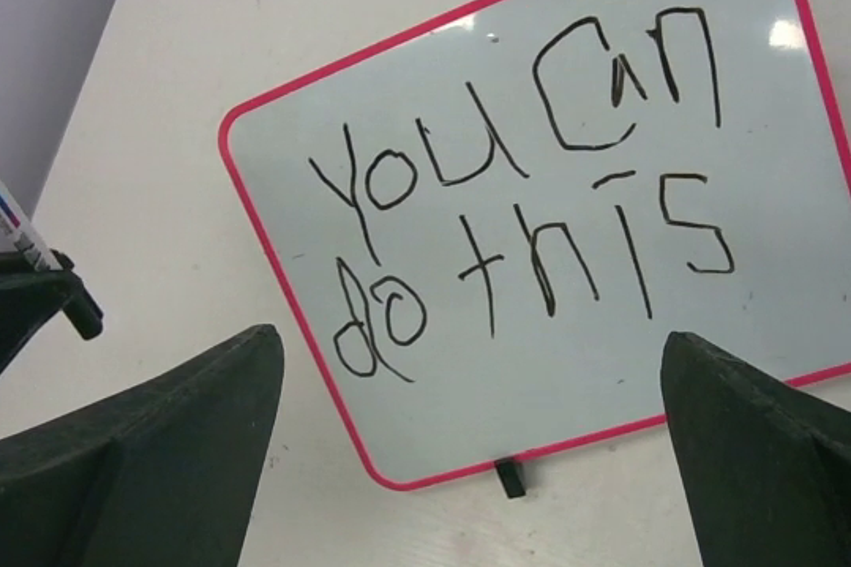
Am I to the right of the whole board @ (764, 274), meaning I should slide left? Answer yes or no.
No
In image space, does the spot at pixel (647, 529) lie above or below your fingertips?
Below
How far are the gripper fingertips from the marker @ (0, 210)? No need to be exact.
24 centimetres
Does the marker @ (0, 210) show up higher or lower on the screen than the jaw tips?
Higher
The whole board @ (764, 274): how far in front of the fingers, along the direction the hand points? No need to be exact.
17 centimetres
